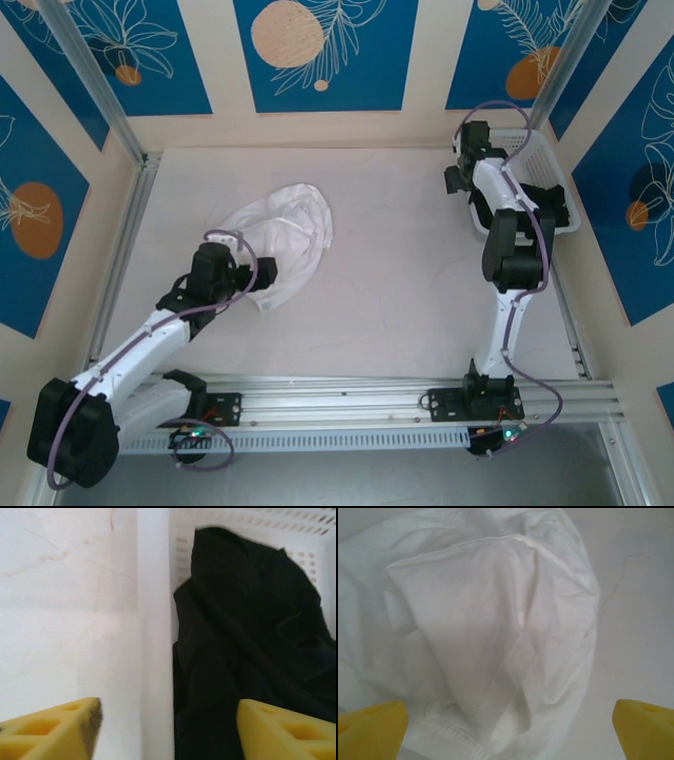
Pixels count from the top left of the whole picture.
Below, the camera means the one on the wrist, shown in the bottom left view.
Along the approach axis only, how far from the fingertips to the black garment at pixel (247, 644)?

3.3cm

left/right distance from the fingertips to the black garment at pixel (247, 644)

right 4.4cm

